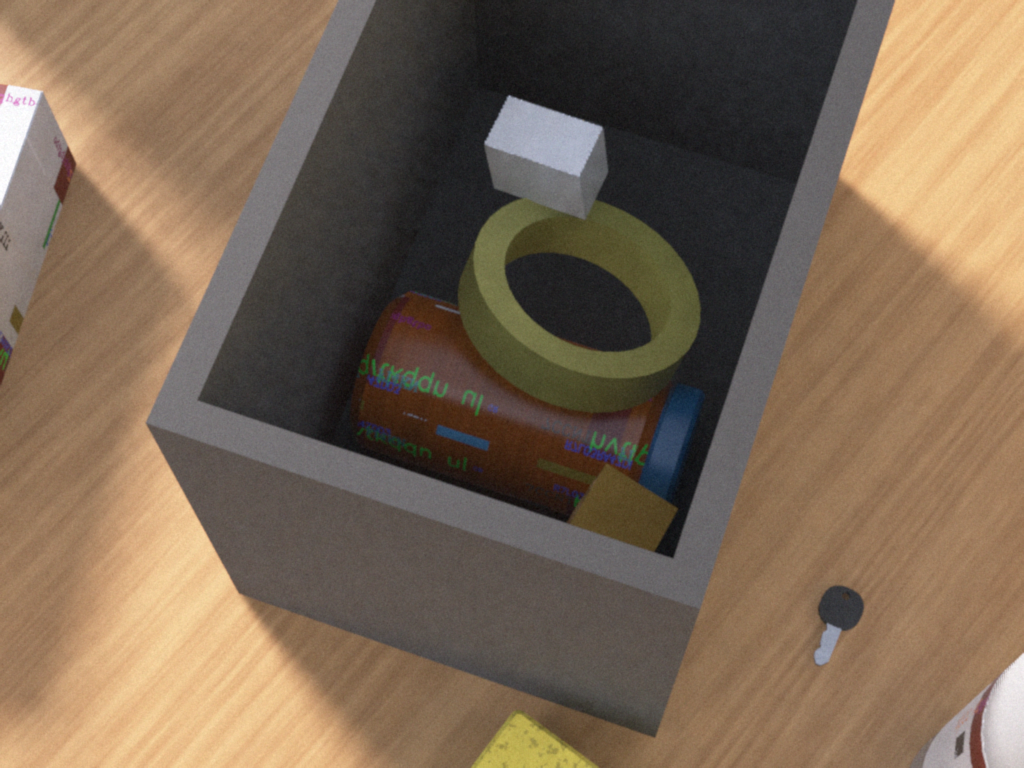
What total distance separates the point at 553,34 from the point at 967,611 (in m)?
0.329

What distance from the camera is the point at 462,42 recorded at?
0.856 meters

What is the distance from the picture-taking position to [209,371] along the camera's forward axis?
631 mm

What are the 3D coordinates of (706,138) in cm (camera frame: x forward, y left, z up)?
(89.3, -9.6, 12.1)

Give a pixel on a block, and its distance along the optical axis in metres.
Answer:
[547, 157], 0.762 metres

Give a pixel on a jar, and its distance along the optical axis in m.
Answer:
(499, 424), 0.781 m

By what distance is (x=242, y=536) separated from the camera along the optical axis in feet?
2.378

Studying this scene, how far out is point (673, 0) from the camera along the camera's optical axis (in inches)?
31.39

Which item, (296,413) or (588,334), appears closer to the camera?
(296,413)

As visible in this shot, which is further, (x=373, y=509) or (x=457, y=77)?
(x=457, y=77)

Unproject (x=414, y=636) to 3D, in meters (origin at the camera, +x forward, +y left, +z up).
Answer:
(0.783, 0.042, -0.109)

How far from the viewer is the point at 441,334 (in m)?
0.792

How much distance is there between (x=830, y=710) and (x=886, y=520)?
9.4cm

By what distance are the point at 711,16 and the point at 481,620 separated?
28.7 cm

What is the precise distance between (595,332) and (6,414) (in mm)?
284

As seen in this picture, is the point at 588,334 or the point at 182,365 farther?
the point at 588,334

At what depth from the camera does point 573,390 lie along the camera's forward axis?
753mm

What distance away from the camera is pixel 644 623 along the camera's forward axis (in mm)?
637

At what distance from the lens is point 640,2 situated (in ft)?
2.648
